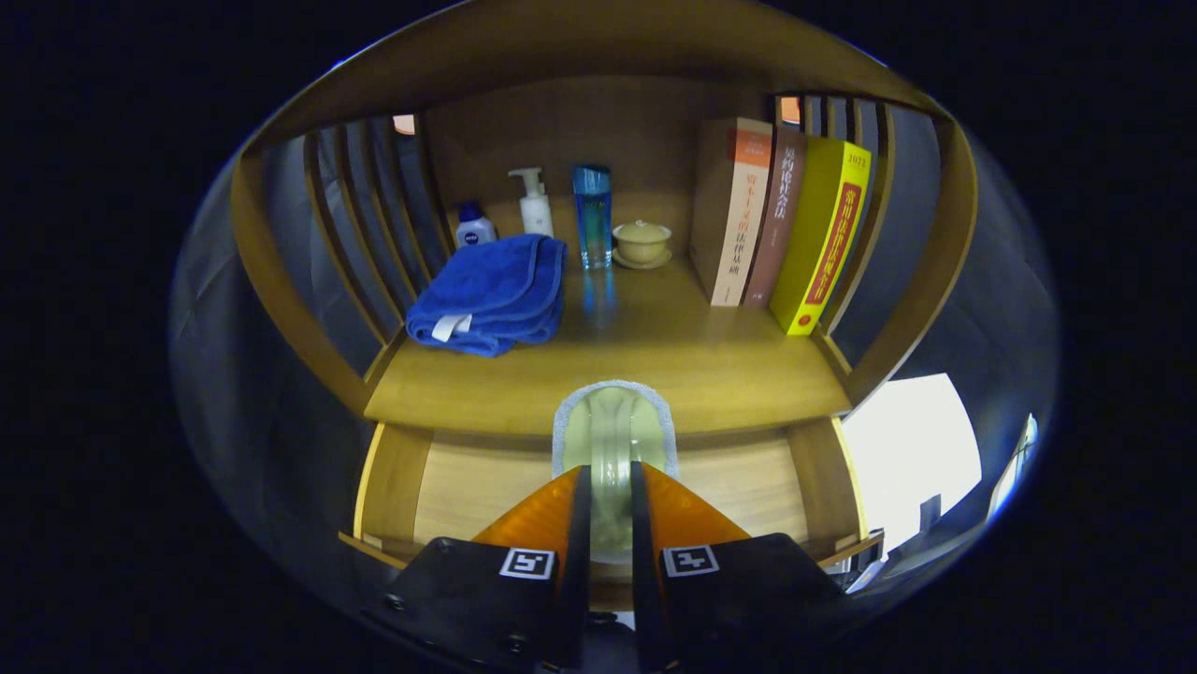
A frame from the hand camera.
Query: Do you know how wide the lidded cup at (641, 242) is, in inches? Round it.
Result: 3 inches
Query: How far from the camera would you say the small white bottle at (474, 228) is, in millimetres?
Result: 401 millimetres
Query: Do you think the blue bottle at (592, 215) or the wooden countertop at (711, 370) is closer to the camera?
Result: the wooden countertop
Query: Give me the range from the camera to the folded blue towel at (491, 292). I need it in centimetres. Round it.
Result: 31 centimetres
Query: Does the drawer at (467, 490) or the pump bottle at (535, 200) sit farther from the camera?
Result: the pump bottle
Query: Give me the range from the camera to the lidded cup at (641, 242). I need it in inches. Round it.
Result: 15 inches
